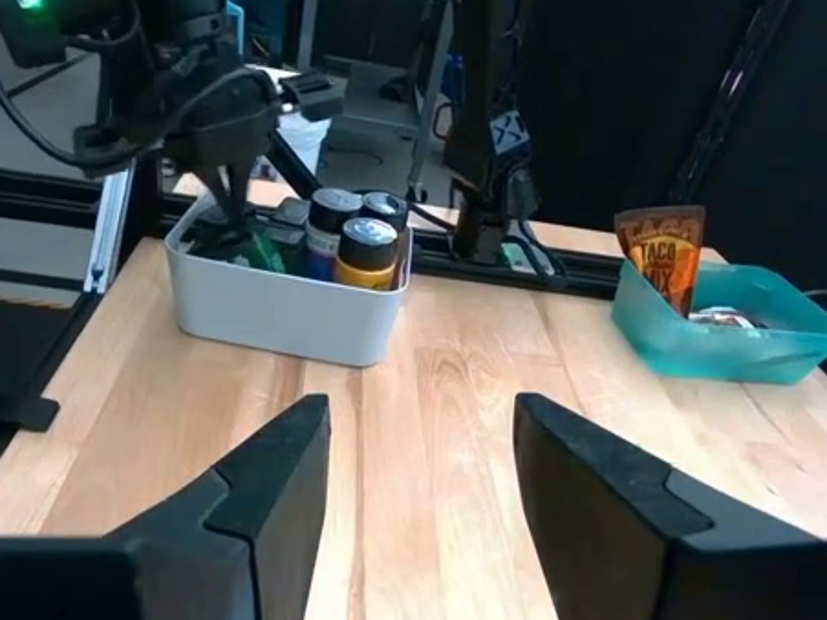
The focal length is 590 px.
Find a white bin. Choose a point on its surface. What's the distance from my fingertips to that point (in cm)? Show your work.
Where the fingertips would meet: at (420, 414), depth: about 10.9 cm
White bin: at (282, 313), depth: about 46.9 cm
Ahead = object depth - fingertip depth = 46.9 - 10.9 = 36.0 cm
Right of the fingertips: about -7.4 cm
Down from the fingertips: about -1.9 cm
Straight-line distance = sqrt(ahead^2 + right^2 + down^2) = sqrt(36.0^2 + (-7.4)^2 + (-1.9)^2) = 36.8 cm
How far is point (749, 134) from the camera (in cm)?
118.5
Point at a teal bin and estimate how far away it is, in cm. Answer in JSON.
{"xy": [771, 355], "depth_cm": 55.2}
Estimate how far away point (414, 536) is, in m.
0.370
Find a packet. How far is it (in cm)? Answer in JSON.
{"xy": [661, 231], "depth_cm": 57.3}
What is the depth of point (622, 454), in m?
0.079
